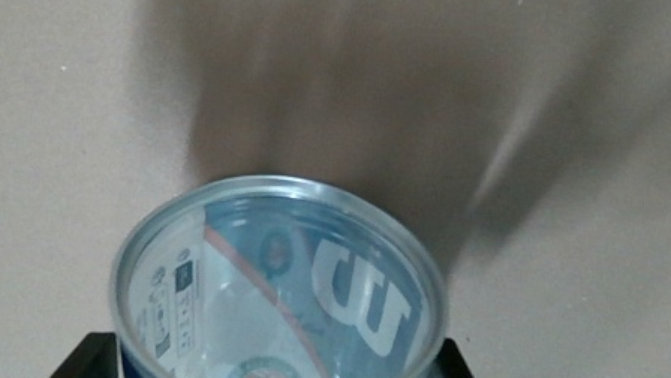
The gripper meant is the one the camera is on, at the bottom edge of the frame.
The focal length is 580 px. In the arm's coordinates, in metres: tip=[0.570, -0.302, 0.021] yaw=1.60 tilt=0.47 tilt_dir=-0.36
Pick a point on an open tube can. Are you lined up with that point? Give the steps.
Open tube can: at (273, 353)
Spot straight below the gripper: (276, 356)
Error right in the picture ≈ -0.002 m
Error up in the picture ≈ 0.001 m
Picture right, in the arm's axes = (cos(yaw), sin(yaw)) = (cos(1.60), sin(1.60)) = (-0.029, 1.000)
Picture up, in the arm's axes = (-sin(yaw), cos(yaw)) = (-1.000, -0.029)
Move = error right * picture right + error up * picture up = -0.002 * (-0.029, 1.000) + 0.001 * (-1.000, -0.029) = (-0.001, -0.002) m
Goal = tip + move = (0.570, -0.302) + (-0.001, -0.002) = (0.569, -0.304) m
Length of the move = sqrt((-0.001)^2 + (-0.002)^2) = 0.002 m
Lined up (within 0.02 m)? 0.002 < 0.02, so yes
